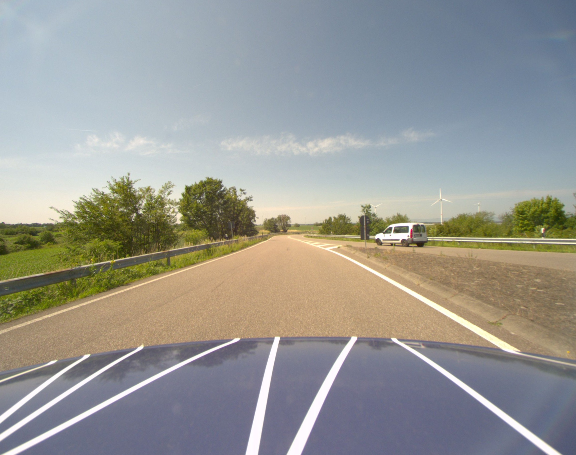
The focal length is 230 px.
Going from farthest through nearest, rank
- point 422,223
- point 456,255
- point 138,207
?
point 422,223 → point 138,207 → point 456,255

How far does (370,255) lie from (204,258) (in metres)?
8.34

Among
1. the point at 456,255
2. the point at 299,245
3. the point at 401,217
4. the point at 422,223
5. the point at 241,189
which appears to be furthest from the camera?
the point at 401,217

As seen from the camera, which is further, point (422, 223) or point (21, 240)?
point (21, 240)

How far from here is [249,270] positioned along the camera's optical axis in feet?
28.2

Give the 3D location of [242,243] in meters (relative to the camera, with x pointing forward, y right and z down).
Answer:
(19.31, -3.94, 1.32)

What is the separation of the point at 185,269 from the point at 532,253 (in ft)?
57.4

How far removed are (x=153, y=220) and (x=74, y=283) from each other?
10.3 meters

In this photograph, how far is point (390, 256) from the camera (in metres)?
9.79

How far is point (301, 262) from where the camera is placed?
1011 cm

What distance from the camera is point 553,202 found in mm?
53163

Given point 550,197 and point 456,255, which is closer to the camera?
point 456,255

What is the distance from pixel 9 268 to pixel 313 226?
69.2 meters

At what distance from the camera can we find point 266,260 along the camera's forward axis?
1117cm

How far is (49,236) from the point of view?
227 ft

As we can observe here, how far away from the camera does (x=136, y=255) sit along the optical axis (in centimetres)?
1354

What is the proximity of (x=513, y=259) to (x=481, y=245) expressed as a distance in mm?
8483

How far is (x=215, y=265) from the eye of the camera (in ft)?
33.9

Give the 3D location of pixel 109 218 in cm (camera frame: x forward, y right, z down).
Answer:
(1219, -999, -47)

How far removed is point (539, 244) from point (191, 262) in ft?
61.7

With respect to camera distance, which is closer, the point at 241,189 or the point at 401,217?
the point at 241,189

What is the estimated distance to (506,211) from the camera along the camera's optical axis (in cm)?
7322

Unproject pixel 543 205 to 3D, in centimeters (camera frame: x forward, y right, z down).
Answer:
(5462, 5774, -505)
